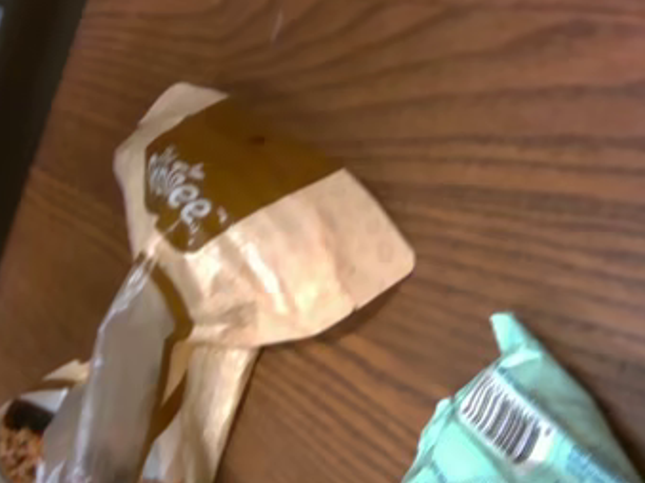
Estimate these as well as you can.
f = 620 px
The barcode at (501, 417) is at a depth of 162mm.
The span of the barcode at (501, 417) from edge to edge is 13mm.
